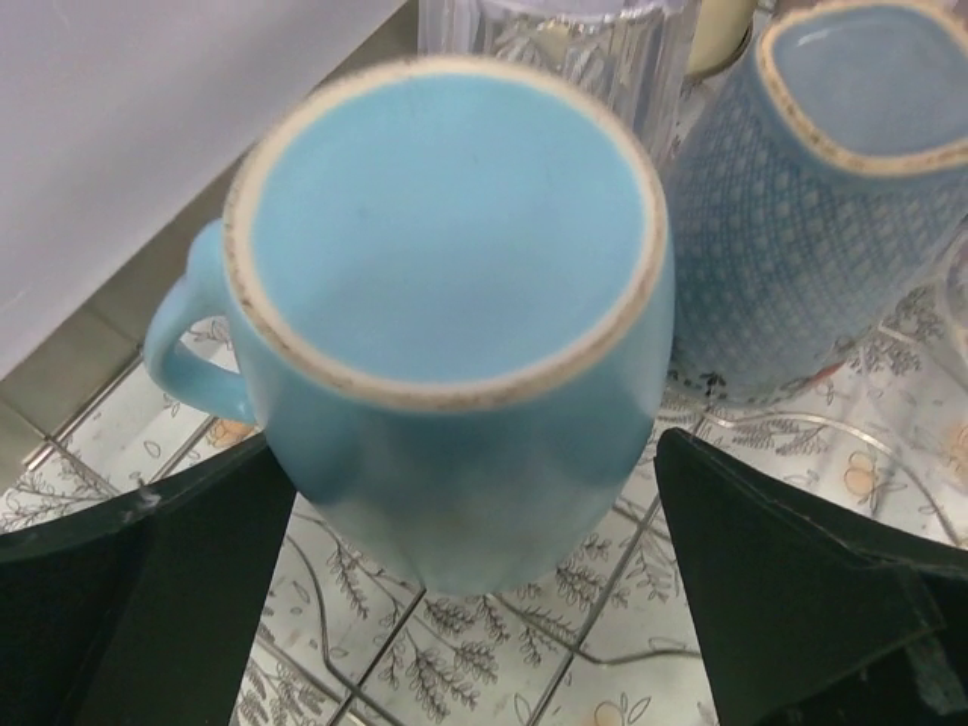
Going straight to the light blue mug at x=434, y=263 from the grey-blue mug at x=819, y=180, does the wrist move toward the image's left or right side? left
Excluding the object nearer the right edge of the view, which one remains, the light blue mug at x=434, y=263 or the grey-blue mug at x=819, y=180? the light blue mug
